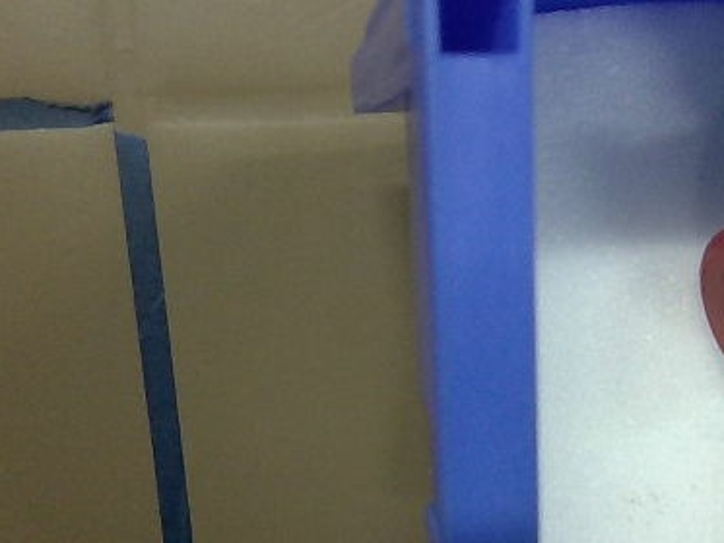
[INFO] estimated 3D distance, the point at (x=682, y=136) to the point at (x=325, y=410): 0.144 metres.
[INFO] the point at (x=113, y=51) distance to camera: 0.287 metres.
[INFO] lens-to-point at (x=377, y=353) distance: 0.298 metres.
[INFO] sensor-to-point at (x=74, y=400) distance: 0.306 metres.
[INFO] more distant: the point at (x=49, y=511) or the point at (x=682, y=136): The point at (x=49, y=511).
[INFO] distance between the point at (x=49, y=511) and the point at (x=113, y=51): 0.155 metres.
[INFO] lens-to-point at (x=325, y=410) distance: 0.302 metres.
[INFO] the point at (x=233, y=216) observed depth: 0.293 metres.
